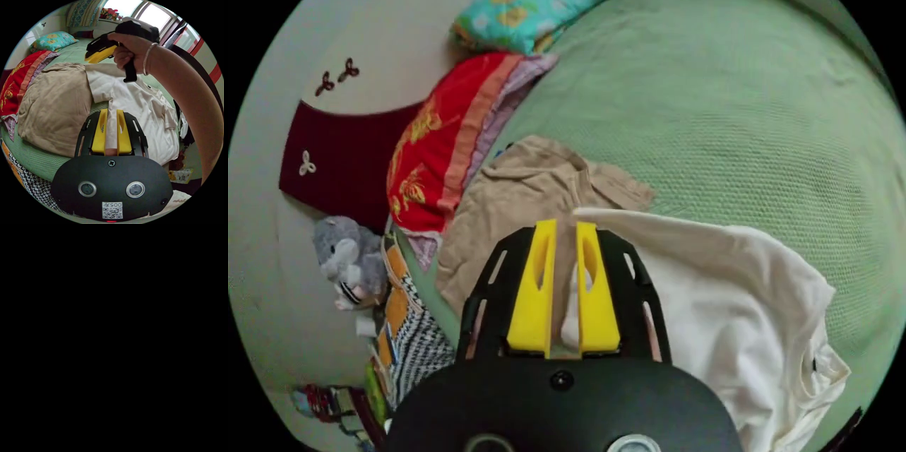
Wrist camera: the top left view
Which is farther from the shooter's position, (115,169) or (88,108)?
(88,108)

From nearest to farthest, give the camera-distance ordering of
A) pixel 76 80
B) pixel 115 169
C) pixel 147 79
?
pixel 115 169 → pixel 76 80 → pixel 147 79

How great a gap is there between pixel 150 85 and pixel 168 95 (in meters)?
0.330

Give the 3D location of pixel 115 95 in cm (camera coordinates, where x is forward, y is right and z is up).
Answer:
(31.7, 1.2, 8.6)

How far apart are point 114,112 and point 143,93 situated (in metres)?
0.235

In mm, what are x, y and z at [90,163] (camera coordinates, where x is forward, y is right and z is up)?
(45, -20, -44)

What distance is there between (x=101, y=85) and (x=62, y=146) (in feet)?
1.011

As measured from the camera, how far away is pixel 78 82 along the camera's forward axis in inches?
9.42

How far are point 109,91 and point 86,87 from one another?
114 mm

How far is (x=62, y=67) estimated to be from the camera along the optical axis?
0.244 meters

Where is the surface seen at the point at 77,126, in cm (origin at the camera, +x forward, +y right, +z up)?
(20.2, -12.2, -4.5)

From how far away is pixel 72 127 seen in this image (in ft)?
0.628

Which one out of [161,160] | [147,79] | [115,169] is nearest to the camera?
[115,169]

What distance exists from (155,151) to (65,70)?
0.651 meters

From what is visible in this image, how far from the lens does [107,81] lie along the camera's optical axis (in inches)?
13.12

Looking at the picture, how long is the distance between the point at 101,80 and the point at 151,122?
0.357m

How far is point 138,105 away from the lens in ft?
1.123

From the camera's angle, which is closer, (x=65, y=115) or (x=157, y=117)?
(x=65, y=115)

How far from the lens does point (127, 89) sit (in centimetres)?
36.2

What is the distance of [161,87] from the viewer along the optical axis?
0.572 m

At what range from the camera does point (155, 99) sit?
36.5 centimetres

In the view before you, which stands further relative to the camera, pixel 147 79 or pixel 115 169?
pixel 147 79

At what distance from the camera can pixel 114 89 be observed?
0.327 metres
